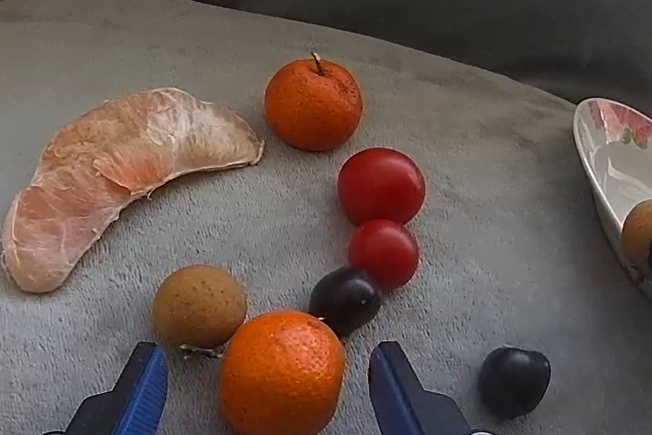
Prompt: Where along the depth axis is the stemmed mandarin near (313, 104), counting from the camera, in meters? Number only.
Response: 0.182

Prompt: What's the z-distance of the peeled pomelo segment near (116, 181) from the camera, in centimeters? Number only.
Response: 15.1

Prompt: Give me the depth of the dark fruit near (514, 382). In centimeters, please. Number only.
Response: 13.0

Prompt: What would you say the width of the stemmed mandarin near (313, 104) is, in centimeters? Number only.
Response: 4.1

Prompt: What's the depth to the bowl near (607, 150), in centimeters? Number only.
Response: 22.7

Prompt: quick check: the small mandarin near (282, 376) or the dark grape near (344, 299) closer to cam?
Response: small mandarin

